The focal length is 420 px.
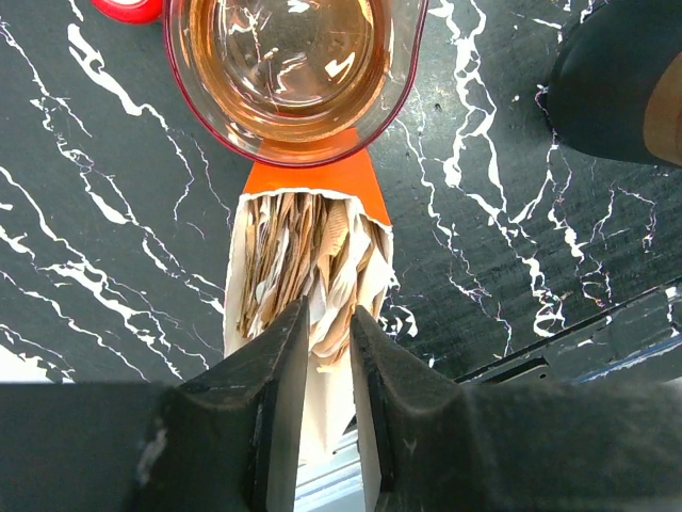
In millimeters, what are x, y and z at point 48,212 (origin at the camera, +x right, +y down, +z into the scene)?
(-184, -30, 267)

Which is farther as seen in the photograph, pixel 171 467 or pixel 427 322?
pixel 427 322

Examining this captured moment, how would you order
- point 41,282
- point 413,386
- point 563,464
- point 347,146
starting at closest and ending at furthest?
point 563,464
point 413,386
point 347,146
point 41,282

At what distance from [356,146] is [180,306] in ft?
0.74

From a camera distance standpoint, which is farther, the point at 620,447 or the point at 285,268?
the point at 285,268

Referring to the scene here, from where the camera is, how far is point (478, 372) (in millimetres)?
377

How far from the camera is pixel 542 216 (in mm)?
299

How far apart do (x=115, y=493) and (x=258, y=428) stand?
0.096 ft

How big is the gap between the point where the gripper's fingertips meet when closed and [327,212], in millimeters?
35

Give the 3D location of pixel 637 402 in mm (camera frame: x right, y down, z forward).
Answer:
(24, 11, 32)

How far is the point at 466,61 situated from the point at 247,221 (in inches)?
6.83

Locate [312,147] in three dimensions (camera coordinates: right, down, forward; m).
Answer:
(-0.007, -0.038, 0.144)

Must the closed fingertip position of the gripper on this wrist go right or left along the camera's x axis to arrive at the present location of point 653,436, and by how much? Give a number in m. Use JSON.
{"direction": "right", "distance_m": 0.026}

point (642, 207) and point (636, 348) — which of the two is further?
point (636, 348)

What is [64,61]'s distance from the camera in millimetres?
225

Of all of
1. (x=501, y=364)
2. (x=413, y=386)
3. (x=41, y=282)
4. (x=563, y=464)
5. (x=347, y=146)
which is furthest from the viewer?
(x=501, y=364)

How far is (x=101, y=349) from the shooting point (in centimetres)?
32.7

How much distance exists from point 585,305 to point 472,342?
0.10m

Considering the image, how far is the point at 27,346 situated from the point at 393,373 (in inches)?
13.62

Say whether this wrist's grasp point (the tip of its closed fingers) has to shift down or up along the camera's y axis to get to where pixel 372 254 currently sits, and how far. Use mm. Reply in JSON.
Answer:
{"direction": "up", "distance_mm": 20}

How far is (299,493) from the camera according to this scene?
45.4cm

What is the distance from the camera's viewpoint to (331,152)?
0.14 meters

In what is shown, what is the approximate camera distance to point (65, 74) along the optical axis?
0.747 ft

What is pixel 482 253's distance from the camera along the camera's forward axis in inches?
12.23

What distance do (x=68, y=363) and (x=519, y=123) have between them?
0.38 m

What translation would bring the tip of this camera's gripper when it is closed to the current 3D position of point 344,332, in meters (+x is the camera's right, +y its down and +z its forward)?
(0.007, 0.011, 0.022)

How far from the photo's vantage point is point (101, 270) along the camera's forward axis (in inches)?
11.48
